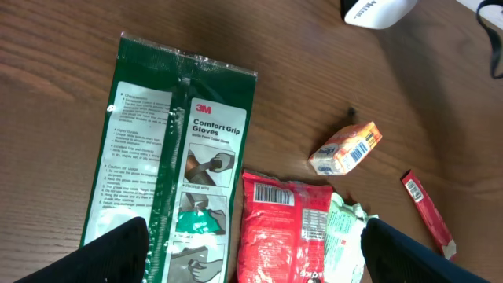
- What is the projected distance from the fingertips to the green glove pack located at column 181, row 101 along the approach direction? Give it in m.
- 0.176m.
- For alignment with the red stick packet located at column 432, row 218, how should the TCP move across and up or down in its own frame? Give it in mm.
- You'd move 267mm to the right and 196mm down.
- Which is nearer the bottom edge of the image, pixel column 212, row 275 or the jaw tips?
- Pixel column 212, row 275 is closer to the bottom edge than the jaw tips.
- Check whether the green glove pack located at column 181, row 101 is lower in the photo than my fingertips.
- No.
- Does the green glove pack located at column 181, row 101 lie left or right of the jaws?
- Left!
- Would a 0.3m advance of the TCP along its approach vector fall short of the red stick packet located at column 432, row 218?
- no
